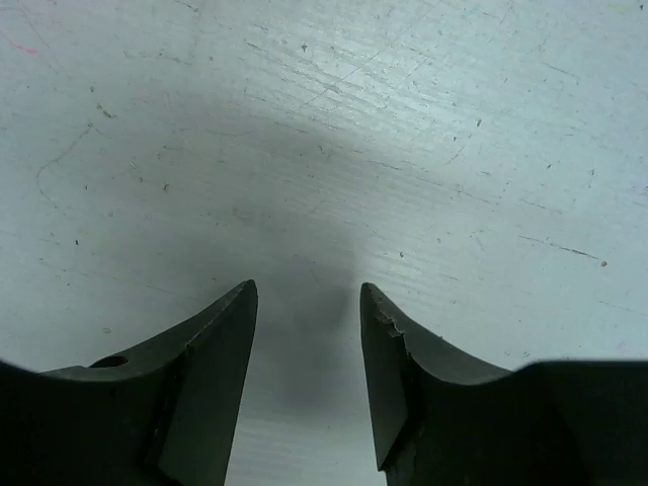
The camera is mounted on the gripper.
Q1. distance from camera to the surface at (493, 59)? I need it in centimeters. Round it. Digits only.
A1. 14

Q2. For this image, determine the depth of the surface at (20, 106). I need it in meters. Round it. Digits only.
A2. 0.14

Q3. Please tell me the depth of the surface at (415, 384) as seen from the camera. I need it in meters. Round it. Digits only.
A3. 0.07

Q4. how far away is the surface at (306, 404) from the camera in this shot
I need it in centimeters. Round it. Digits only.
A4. 18

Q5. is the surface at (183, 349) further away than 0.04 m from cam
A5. yes

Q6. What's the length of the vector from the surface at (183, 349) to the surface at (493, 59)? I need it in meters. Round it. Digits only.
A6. 0.14

